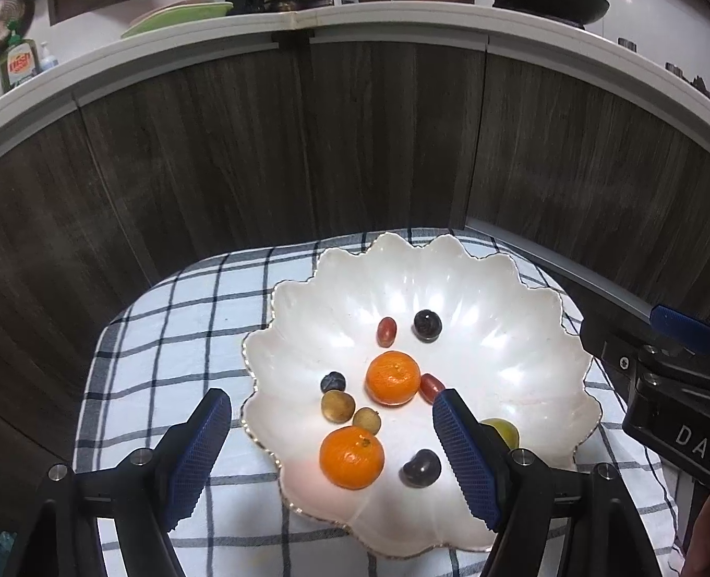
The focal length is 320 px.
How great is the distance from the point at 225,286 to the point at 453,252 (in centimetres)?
26.8

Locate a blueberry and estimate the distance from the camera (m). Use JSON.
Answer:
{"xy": [333, 383], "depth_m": 0.262}

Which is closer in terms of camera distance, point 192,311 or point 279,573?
point 279,573

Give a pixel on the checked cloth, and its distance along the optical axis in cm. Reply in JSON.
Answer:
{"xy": [169, 350], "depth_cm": 29.9}

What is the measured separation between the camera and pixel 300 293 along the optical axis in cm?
28.8

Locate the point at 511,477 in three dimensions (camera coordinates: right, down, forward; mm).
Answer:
(42, 48, 66)

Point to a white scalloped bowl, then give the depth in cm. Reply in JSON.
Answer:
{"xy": [518, 371], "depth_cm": 27.1}

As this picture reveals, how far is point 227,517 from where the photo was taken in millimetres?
186

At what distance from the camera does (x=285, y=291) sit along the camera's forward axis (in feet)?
0.91

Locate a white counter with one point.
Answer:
(388, 16)

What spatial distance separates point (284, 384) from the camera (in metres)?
0.25

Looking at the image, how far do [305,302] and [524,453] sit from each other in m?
0.24

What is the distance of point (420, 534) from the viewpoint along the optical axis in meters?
0.15

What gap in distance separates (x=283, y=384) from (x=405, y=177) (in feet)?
1.61

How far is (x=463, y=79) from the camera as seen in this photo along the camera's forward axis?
415mm

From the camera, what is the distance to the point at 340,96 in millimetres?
561

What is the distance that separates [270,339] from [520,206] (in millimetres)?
474

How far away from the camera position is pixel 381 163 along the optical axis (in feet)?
2.01

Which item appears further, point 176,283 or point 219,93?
point 219,93

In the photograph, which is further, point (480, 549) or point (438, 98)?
point (438, 98)

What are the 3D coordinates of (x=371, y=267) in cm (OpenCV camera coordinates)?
(1.7, -2.1, 32.2)
